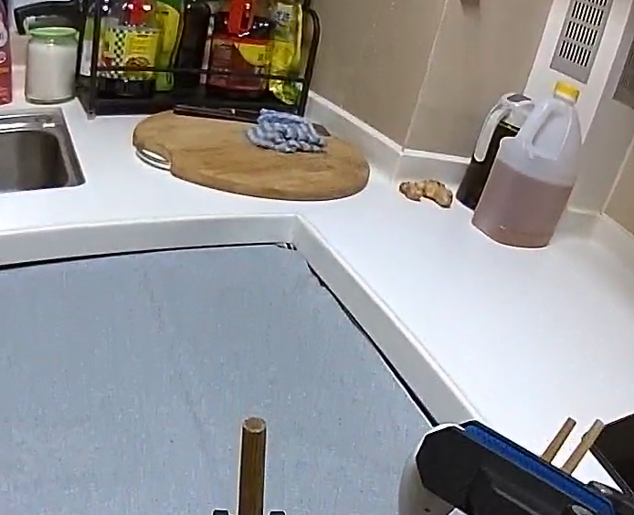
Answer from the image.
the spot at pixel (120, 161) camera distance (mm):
721
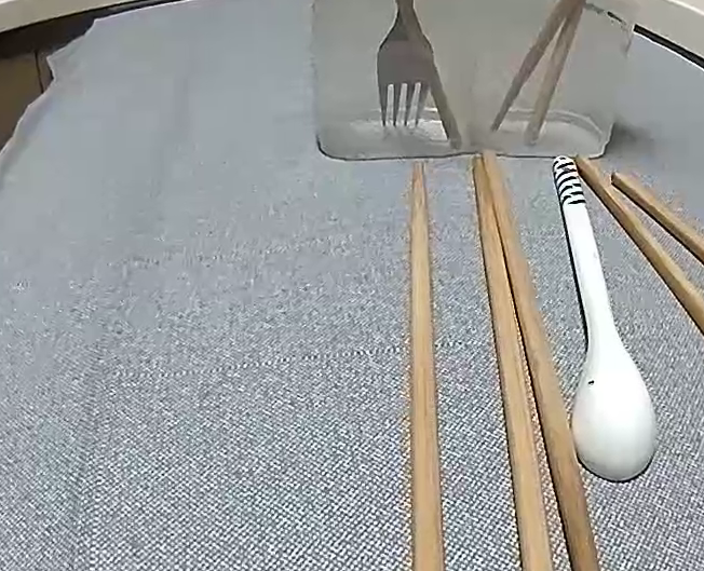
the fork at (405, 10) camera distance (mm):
266
